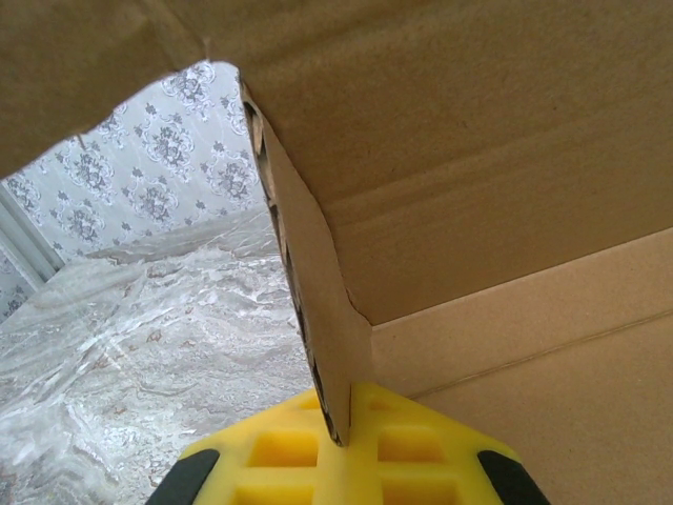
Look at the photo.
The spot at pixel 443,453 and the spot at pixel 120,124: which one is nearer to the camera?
It looks like the spot at pixel 443,453 is nearer.
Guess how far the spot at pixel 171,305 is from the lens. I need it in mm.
That's 377 mm.
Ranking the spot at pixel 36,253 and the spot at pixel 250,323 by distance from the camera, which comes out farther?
The spot at pixel 36,253 is the farther one.
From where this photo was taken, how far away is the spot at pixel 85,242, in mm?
Around 584 mm.
